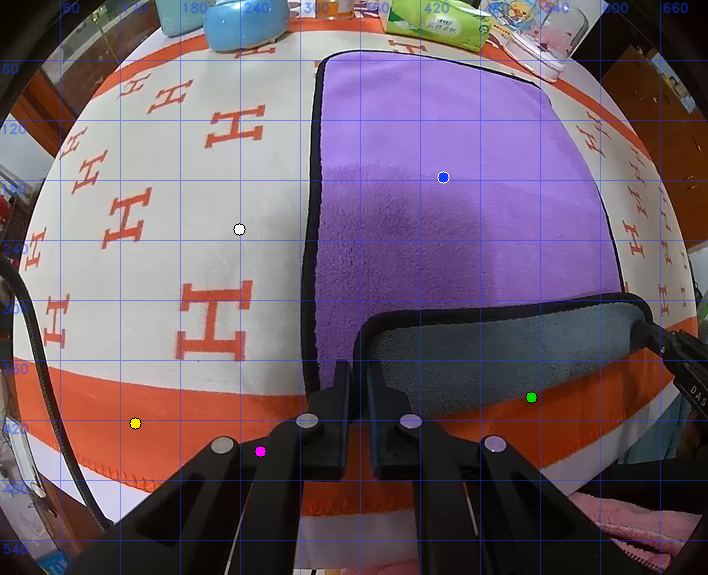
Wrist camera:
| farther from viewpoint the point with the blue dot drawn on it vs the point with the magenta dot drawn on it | the point with the blue dot drawn on it |
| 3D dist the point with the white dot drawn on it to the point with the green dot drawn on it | 21.8 cm |
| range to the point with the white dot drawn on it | 15.1 cm |
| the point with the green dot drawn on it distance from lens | 14.5 cm |
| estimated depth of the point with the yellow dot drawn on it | 12.1 cm |
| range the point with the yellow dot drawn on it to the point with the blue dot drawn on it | 26.2 cm |
